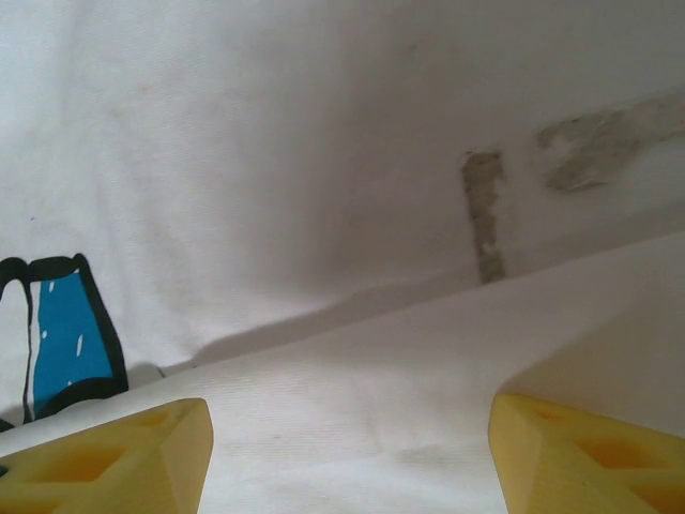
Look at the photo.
3D dist the surface at x=332, y=129 to the surface at x=399, y=276 (inches) = 1.7
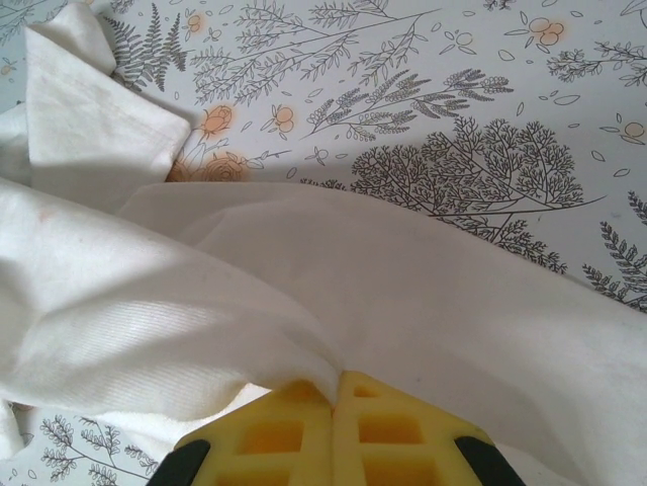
3D dist the surface at x=253, y=124 to the surface at x=503, y=122 (inches) = 5.5
